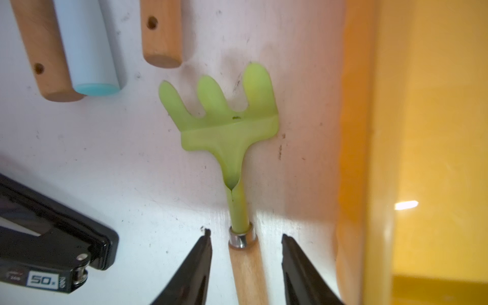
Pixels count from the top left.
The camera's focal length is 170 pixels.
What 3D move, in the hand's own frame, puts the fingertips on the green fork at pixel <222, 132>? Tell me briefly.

15 mm to the left, 45 mm up and 47 mm forward.

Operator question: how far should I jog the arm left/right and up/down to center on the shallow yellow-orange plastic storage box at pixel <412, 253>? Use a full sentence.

The move is 118 mm to the right and 27 mm down.

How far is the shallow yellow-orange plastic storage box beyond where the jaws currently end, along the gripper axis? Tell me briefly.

Approx. 13 mm.

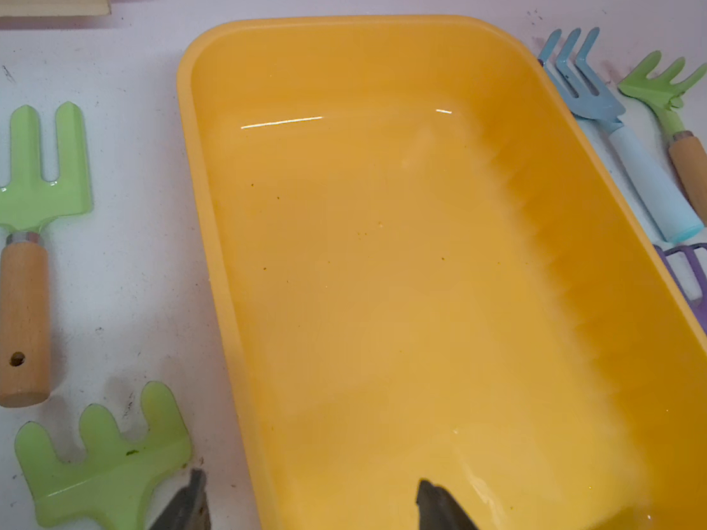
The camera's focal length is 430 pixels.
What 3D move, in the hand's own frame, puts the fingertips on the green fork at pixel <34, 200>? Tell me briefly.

165 mm to the left, 7 mm up and 185 mm forward.

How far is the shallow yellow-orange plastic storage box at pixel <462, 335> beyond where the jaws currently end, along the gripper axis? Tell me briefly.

Approx. 168 mm.

